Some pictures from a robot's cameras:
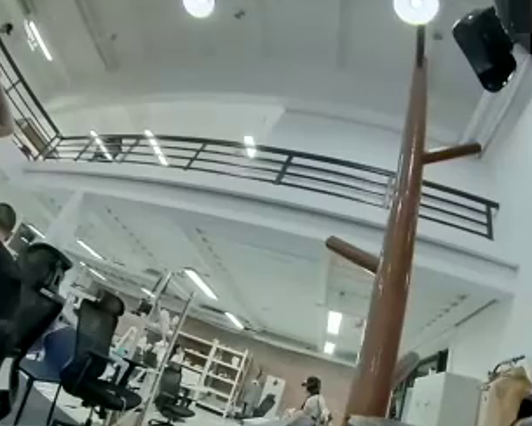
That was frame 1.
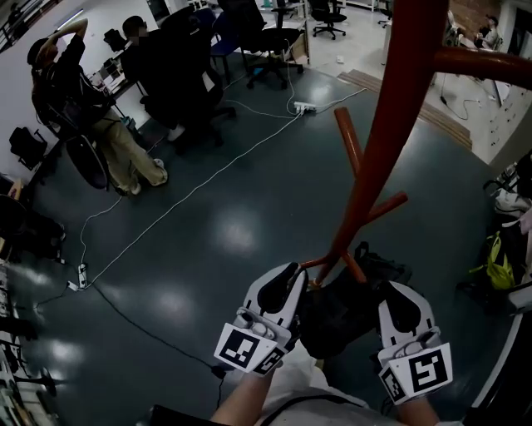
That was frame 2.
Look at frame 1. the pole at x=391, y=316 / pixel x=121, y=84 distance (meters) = 6.13
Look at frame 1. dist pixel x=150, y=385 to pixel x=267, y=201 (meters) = 2.31
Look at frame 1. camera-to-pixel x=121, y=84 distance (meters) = 4.95
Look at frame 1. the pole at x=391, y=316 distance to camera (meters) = 0.18
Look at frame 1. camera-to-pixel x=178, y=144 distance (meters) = 4.13
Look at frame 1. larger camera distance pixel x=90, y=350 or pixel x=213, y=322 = pixel x=213, y=322
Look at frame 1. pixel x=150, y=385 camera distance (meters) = 2.38
